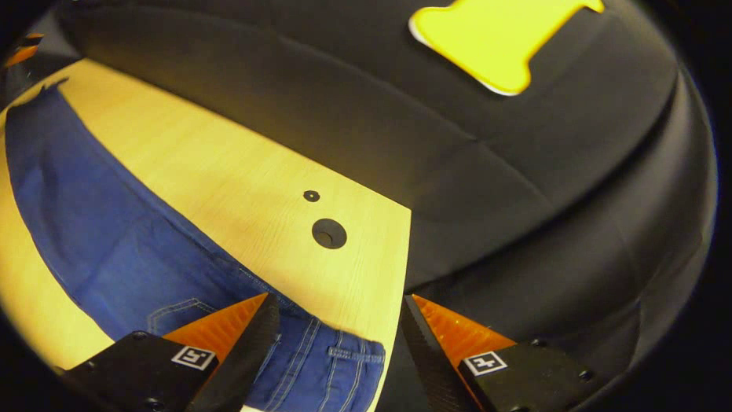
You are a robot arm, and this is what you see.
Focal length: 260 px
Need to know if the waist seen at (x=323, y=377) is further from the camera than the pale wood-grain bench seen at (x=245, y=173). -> no
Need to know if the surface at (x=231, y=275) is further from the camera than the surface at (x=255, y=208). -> no
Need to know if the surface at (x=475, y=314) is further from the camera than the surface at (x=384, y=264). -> yes
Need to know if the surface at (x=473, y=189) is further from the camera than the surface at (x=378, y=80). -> yes
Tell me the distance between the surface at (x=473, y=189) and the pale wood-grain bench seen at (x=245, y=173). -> Straight line: 35 cm.
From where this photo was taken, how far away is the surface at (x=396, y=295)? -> Looks like 33 cm.
